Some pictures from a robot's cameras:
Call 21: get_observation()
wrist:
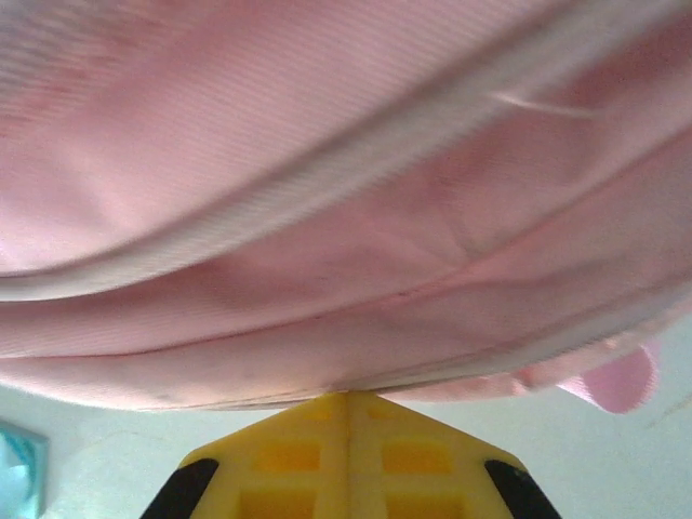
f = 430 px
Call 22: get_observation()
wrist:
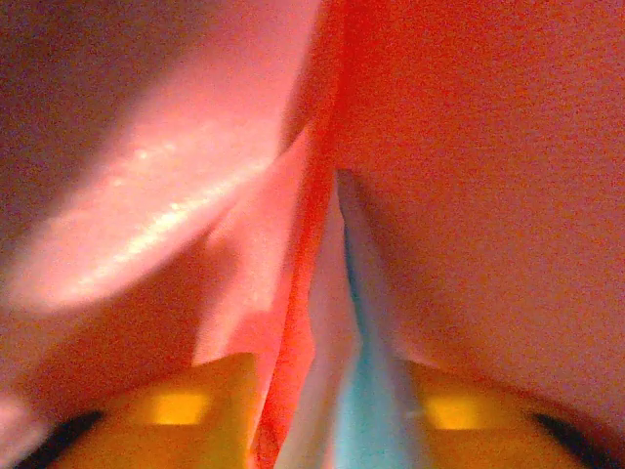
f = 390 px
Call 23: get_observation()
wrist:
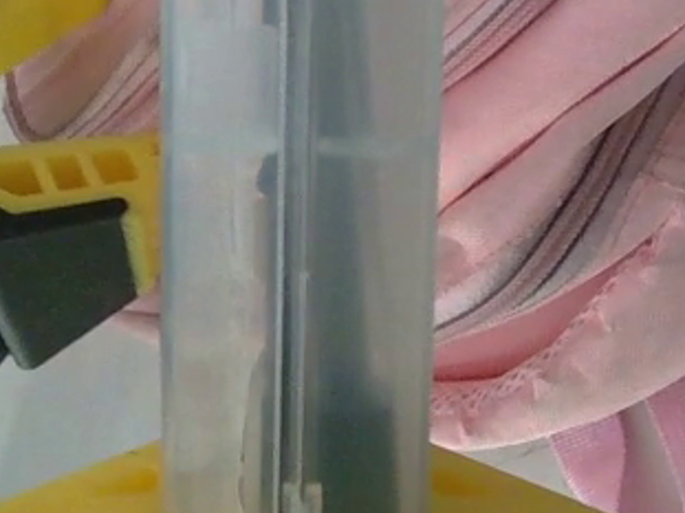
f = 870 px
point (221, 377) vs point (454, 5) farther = Point (454, 5).
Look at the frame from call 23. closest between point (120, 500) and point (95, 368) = Point (120, 500).
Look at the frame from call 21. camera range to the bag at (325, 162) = 64 mm.
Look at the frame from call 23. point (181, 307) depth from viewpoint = 62 mm.
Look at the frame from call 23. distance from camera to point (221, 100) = 59 mm.
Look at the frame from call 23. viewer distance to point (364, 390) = 59 mm.
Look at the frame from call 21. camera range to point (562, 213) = 79 mm.
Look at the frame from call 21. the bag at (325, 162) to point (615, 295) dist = 62 mm.
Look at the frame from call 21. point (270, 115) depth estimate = 60 mm.
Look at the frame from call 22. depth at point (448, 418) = 70 mm.
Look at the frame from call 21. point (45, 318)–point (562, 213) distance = 102 mm.
